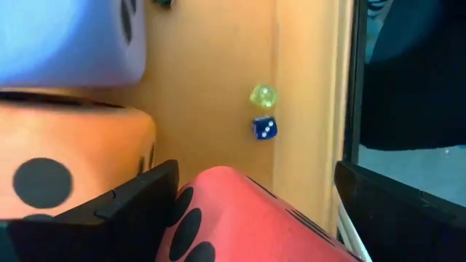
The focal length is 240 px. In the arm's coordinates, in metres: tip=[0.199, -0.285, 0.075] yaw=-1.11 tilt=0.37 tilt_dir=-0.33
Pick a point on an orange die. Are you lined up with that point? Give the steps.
Orange die: pixel (69, 157)
Going straight down, the gripper lands at: (256, 173)
Gap right in the picture ≈ -0.069 m
Gap up in the picture ≈ 0.015 m
Picture right, in the arm's axes = (cos(yaw), sin(yaw)) = (cos(-1.11), sin(-1.11)) = (0.445, -0.896)
Picture up, in the arm's axes = (-sin(yaw), cos(yaw)) = (0.896, 0.445)
Move = gap right × picture right + gap up × picture up = -0.069 × (0.445, -0.896) + 0.015 × (0.896, 0.445) = (-0.017, 0.068) m
Target = tip + move = (0.199, -0.285) + (-0.017, 0.068) = (0.182, -0.217) m
Length of the move = √((-0.017)² + 0.068²) = 0.070 m
Lined up (within 0.02 m)? 0.070 ≥ 0.02, so no
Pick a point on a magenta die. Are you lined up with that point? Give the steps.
Magenta die: pixel (247, 217)
Going straight down, the gripper lands at: (256, 173)
Gap right in the picture ≈ -0.019 m
Gap up in the picture ≈ 0.002 m
Picture right, in the arm's axes = (cos(yaw), sin(yaw)) = (cos(-1.11), sin(-1.11)) = (0.445, -0.896)
Picture up, in the arm's axes = (-sin(yaw), cos(yaw)) = (0.896, 0.445)
Move = gap right × picture right + gap up × picture up = -0.019 × (0.445, -0.896) + 0.002 × (0.896, 0.445) = (-0.007, 0.018) m
Target = tip + move = (0.199, -0.285) + (-0.007, 0.018) = (0.192, -0.267) m
Length of the move = √((-0.007)² + 0.018²) = 0.019 m
Lined up (within 0.02 m)? 0.019 < 0.02, so yes
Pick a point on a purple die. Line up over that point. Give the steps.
Purple die: pixel (69, 40)
Going straight down, the gripper lands at: (256, 173)
Gap right in the picture ≈ -0.068 m
Gap up in the picture ≈ 0.052 m
Picture right, in the arm's axes = (cos(yaw), sin(yaw)) = (cos(-1.11), sin(-1.11)) = (0.445, -0.896)
Picture up, in the arm's axes = (-sin(yaw), cos(yaw)) = (0.896, 0.445)
Move = gap right × picture right + gap up × picture up = -0.068 × (0.445, -0.896) + 0.052 × (0.896, 0.445) = (0.016, 0.084) m
Target = tip + move = (0.199, -0.285) + (0.016, 0.084) = (0.215, -0.201) m
Length of the move = √(0.016² + 0.084²) = 0.086 m
Already lined up (within 0.02 m)? 0.086 ≥ 0.02, so no
